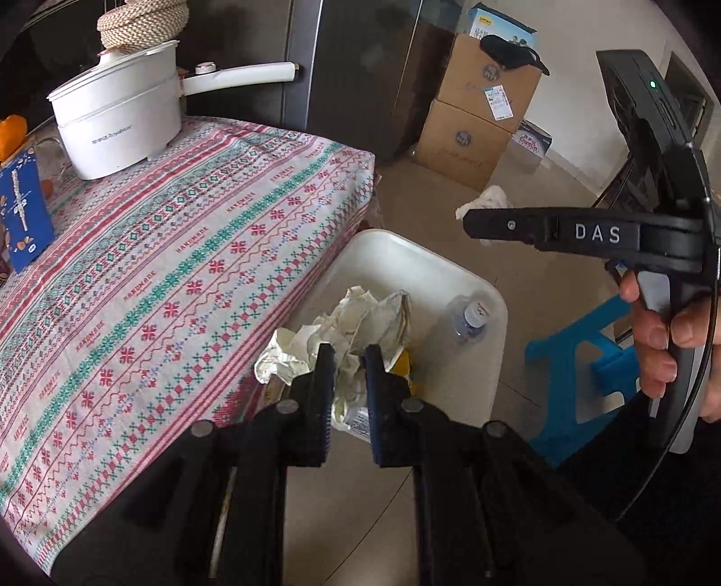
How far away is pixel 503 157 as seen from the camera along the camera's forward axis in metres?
1.387

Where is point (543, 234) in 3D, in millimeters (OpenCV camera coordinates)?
(75, -19, 86)

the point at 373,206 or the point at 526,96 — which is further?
the point at 526,96

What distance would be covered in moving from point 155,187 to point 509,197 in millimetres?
1278

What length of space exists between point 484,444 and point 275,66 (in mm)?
524

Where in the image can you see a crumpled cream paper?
(356, 311)

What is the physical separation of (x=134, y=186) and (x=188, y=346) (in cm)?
26.3

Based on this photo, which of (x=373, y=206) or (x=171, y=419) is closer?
(x=171, y=419)

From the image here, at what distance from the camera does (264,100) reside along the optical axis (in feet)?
1.555

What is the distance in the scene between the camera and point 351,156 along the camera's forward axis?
0.332m

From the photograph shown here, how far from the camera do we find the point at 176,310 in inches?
7.59

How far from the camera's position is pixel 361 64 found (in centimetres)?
46.5

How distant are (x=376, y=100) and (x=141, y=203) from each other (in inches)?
24.16

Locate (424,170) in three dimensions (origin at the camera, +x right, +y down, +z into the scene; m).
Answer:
(0.302, -0.450, 1.010)

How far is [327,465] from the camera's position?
0.392 metres

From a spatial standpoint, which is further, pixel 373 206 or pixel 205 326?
pixel 373 206

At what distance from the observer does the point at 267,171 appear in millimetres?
312

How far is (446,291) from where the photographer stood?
0.365 meters

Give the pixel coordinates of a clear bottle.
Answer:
(469, 318)

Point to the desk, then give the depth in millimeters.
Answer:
(149, 271), 209 millimeters
